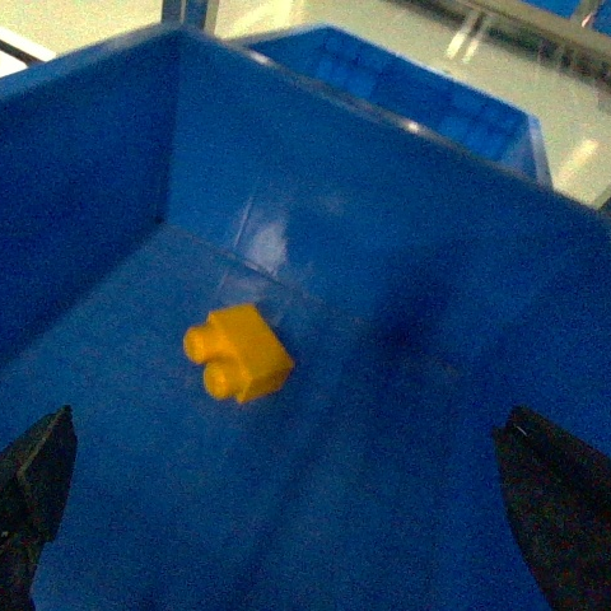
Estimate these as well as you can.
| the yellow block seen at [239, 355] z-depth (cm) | 35 |
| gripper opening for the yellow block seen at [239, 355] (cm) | 6 |
